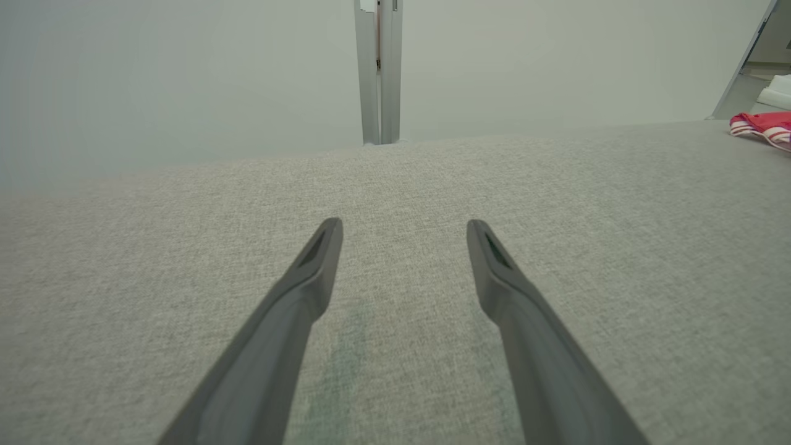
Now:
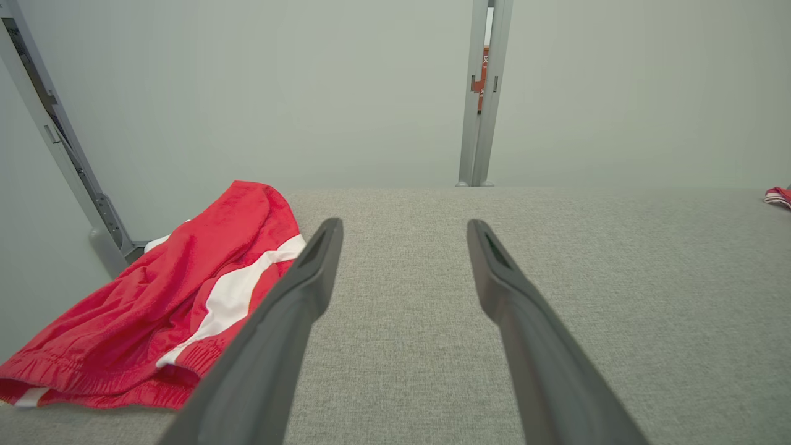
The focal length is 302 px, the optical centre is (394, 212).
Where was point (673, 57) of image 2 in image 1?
out of view
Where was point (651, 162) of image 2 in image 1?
[580, 103]
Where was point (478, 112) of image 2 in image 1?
[376, 43]
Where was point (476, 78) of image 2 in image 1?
out of view
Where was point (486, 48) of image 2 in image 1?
out of view
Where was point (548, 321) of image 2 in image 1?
on the gripper
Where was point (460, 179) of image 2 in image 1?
[365, 139]
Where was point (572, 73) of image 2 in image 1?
out of view
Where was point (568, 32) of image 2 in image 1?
out of view
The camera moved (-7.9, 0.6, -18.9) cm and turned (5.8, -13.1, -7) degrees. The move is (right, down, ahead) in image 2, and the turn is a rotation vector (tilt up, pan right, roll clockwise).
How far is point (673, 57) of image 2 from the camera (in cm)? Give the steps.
Same point in image 1: out of view, so can't triangulate
Estimated depth ~ 65.4 cm
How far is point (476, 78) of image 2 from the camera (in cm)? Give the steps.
Same point in image 1: out of view, so can't triangulate
Estimated depth ~ 68.1 cm
